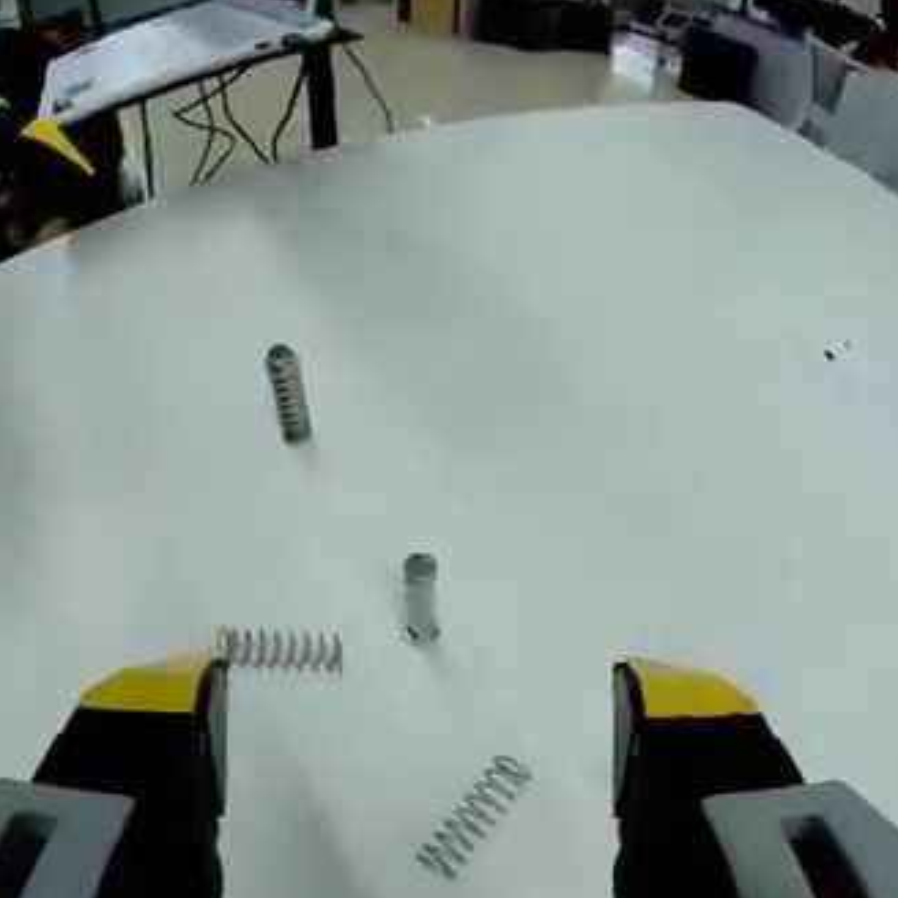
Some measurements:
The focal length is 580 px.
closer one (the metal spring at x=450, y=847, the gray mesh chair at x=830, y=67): the metal spring
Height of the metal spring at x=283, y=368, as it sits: 56 mm
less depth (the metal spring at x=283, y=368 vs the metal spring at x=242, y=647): the metal spring at x=242, y=647
